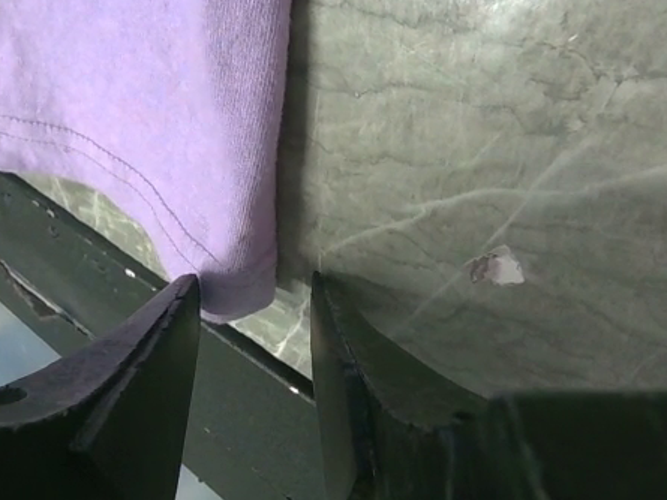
**Does the ray from the fingers go within 5cm of the dark rail located at (81, 256)?**
No.

**How far does the hand need to go straight ahead to be even with the dark rail located at (81, 256)?**
6.3cm.

